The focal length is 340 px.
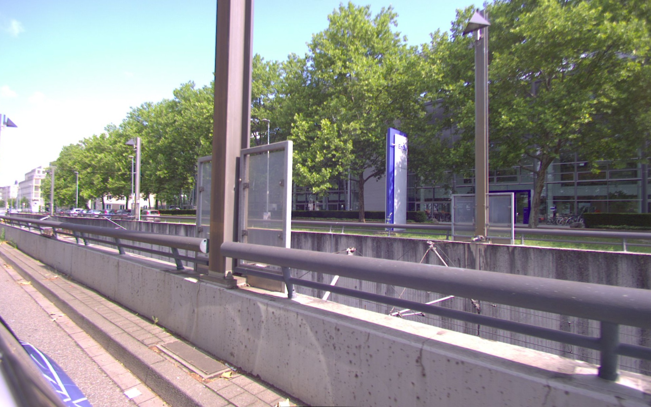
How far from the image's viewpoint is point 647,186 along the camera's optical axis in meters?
36.6

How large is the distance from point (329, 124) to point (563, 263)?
25.3 ft

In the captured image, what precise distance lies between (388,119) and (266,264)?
13.2 metres

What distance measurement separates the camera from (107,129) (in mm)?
66241

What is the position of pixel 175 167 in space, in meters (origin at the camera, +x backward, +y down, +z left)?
(-47.37, -4.78, 20.32)

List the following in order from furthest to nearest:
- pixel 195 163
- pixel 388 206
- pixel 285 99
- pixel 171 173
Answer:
pixel 195 163
pixel 171 173
pixel 285 99
pixel 388 206

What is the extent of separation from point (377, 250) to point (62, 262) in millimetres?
8209

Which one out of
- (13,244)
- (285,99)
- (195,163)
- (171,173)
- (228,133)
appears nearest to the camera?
(285,99)

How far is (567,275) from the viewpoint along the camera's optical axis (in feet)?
25.2

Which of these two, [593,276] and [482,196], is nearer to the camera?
[593,276]

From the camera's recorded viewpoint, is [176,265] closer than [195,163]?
Yes

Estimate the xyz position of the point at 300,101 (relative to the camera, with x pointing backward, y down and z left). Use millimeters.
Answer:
(-2486, -722, 149)

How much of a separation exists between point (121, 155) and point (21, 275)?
183 feet

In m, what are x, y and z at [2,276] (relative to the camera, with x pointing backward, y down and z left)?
(-7.46, 1.59, 7.01)

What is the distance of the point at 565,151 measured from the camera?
19.9 metres

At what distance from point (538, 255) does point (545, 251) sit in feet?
0.55

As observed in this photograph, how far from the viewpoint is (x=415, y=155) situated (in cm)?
1969

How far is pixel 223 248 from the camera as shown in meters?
17.0

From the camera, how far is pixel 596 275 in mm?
7313

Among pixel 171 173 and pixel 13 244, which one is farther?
pixel 171 173

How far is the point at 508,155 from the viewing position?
18493mm

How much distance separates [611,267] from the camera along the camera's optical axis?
23.5 ft

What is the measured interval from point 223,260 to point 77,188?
71486 millimetres
